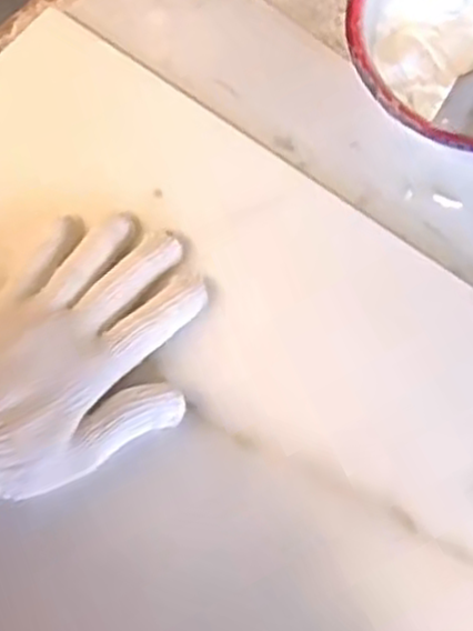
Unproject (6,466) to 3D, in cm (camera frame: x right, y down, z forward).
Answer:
(-11.2, 7.3, 40.8)

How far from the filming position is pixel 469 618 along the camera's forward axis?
42.8 centimetres

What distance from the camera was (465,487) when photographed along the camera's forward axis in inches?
17.32

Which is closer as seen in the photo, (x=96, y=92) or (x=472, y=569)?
(x=472, y=569)

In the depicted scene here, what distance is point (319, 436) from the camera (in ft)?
1.49

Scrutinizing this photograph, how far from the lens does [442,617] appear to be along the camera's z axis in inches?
16.88

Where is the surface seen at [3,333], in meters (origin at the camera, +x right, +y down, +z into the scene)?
(-0.123, 0.009, 0.436)

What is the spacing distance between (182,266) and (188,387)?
6.7cm

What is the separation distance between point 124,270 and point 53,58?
15.8 cm

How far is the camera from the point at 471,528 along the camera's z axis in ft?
1.42

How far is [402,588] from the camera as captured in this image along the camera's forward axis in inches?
17.02

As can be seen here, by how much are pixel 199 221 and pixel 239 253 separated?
0.03 m

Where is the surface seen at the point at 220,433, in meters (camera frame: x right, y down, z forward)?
(-0.009, 0.063, 0.455)

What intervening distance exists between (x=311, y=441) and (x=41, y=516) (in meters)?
0.15

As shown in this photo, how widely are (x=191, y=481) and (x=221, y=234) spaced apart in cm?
13.8

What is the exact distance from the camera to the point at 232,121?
50.3cm

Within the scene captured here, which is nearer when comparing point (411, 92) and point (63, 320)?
point (63, 320)

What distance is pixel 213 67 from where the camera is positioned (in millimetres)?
512

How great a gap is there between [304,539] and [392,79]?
0.888 ft

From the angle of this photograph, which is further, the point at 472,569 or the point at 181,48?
the point at 181,48

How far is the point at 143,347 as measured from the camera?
1.444 ft
